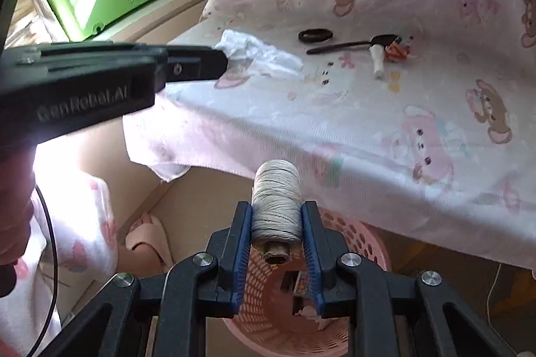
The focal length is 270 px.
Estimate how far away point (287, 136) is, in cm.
20.4
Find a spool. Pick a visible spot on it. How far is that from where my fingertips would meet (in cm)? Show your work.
Where the fingertips would meet: pixel (278, 213), depth ≈ 12.9 cm
Spool: pixel (275, 230), depth ≈ 10.4 cm
Forward = object depth - fingertip depth = 10.4 - 12.9 = -2.5 cm
Right of the fingertips ≈ -0.2 cm
Down from the fingertips ≈ 0.0 cm
Total distance = √(forward² + right² + down²) = √((-2.5)² + (-0.2)² + 0.0²) = 2.5 cm
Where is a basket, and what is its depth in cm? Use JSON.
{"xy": [268, 316], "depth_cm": 44.9}
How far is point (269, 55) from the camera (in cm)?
16.4
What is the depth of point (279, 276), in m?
0.513
